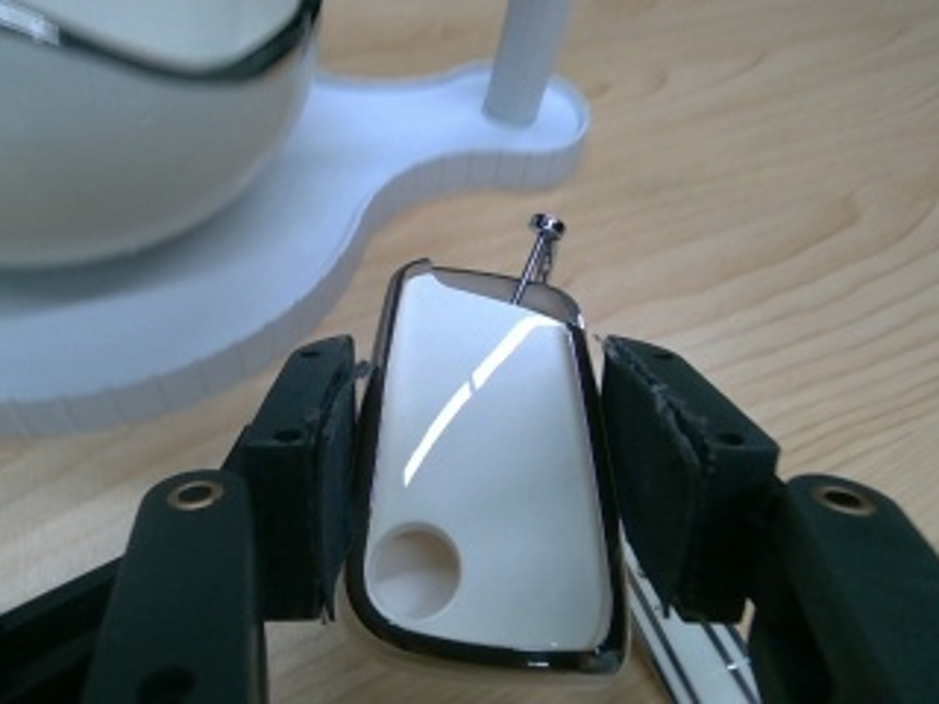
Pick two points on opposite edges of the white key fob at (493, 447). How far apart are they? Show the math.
True size ~ 3.6 cm
Edge pixels: (359, 447), (605, 447)
Apparent size = 605 - 359 = 246 px
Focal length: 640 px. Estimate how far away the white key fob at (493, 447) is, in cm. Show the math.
Depth = focal length * true size / apparent size = 640 * 3.6 / 246 = 9.4 cm
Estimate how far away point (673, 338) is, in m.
0.192
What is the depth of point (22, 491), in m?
0.143
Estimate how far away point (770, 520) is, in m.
0.069
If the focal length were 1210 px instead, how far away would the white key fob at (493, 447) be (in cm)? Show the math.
Depth = focal length * true size / apparent size = 1210 * 3.6 / 246 = 17.7 cm
